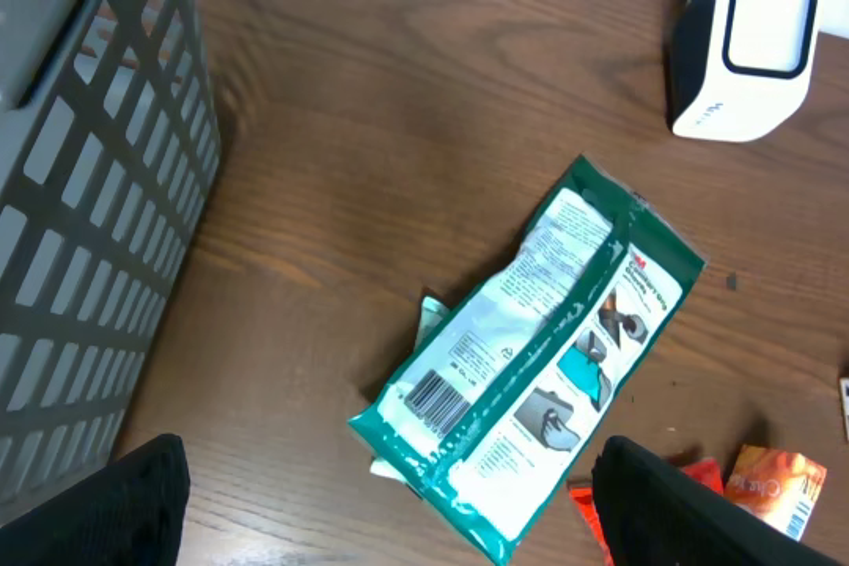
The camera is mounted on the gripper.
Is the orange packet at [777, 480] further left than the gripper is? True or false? false
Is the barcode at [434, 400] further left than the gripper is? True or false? false
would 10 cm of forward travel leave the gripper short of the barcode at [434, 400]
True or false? true
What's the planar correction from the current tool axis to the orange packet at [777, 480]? Move 27.1 cm to the right and 20.4 cm down.
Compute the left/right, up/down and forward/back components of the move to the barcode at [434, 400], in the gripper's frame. The TCP reaches the barcode at [434, 400] after a tool-frame translation of 3.1 cm to the right, 14.6 cm down and 19.9 cm forward.
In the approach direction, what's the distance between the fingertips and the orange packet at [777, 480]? Roughly 18.5 cm ahead of the tips.
